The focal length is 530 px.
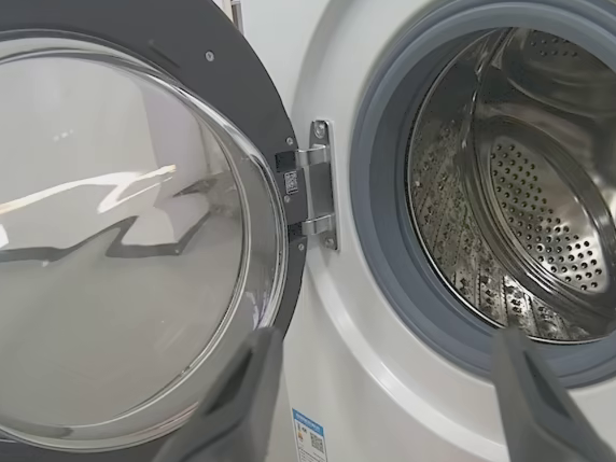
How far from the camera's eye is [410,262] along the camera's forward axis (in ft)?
1.913

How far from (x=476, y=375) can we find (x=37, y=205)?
40.6 centimetres

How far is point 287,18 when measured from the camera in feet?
1.803

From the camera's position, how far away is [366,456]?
0.630 metres

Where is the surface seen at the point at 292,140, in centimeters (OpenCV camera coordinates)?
(-1.6, -8.9, 55.4)

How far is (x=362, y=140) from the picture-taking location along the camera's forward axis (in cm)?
53.3

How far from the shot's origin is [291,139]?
55.3 cm

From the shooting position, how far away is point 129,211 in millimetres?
461

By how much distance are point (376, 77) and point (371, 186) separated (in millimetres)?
106

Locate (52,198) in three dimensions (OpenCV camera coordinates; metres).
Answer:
(-0.195, -0.023, 0.430)

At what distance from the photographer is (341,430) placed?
65.5 cm

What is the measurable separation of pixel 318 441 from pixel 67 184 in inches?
18.36

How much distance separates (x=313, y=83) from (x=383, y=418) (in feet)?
1.229

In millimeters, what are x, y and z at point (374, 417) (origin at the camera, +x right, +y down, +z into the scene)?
(75, 221, 599)

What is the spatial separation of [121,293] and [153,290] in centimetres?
2.8

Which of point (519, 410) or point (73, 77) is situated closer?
point (519, 410)

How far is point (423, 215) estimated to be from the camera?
23.15 inches

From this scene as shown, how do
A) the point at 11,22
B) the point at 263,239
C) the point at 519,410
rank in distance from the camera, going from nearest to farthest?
the point at 519,410, the point at 11,22, the point at 263,239

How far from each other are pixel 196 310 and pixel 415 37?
31.2 centimetres

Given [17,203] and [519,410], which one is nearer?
[519,410]

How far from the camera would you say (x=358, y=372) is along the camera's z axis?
59.9 centimetres

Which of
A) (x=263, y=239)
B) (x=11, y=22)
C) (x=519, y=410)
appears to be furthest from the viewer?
(x=263, y=239)
